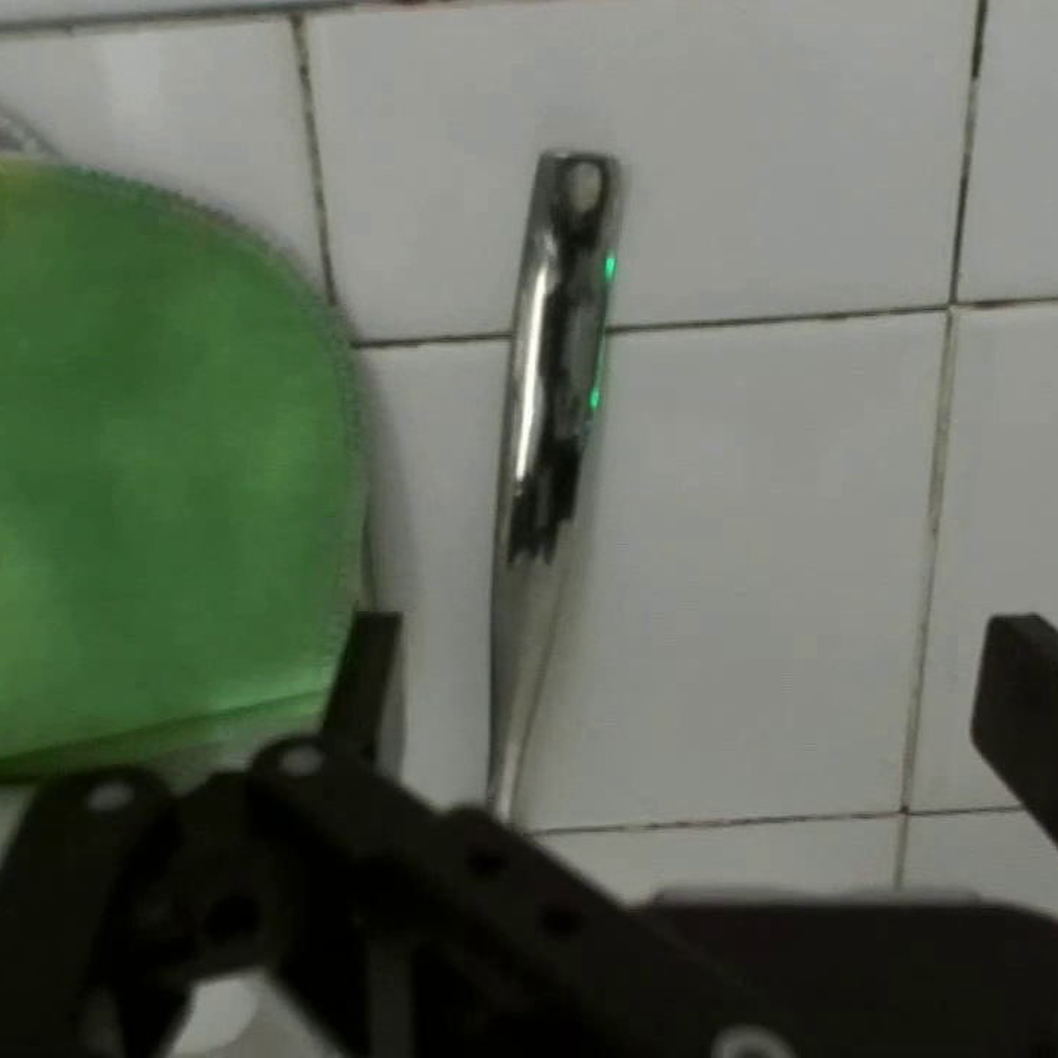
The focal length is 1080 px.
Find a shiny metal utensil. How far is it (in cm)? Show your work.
Pixel: (556, 362)
Edge pixels: (500, 481), (578, 490)
Apparent size = sqrt((578 - 500)^2 + (490 - 481)^2) = 79 px
True size ≈ 1.5 cm
Distance from the camera = focal length * true size / apparent size = 1080 * 1.5 / 79 = 20.5 cm
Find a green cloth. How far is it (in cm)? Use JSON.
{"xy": [27, 365], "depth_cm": 18.2}
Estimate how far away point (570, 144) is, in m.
0.183
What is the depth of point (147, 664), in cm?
18.4
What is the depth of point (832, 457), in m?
0.204
